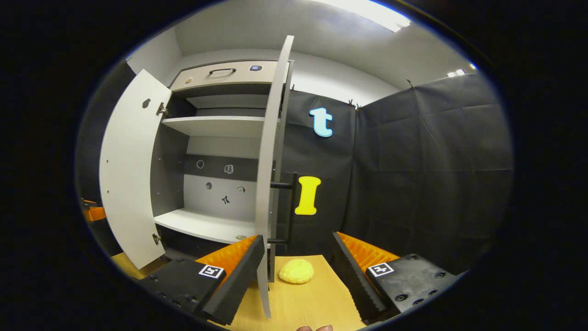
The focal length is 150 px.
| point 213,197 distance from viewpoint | 0.649 m |
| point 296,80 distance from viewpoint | 1.274 m |
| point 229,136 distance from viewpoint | 0.677 m |
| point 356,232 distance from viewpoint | 0.972 m |
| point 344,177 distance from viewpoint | 1.144 m |
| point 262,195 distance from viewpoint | 0.164 m |
